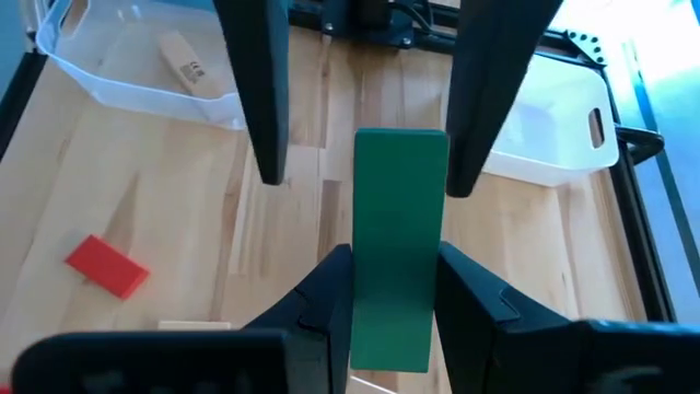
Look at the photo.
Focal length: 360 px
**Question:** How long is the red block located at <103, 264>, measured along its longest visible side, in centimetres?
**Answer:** 6.4 cm

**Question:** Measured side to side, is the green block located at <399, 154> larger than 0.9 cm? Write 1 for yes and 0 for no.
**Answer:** 1

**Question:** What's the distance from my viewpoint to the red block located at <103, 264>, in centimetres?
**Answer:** 31.7 cm

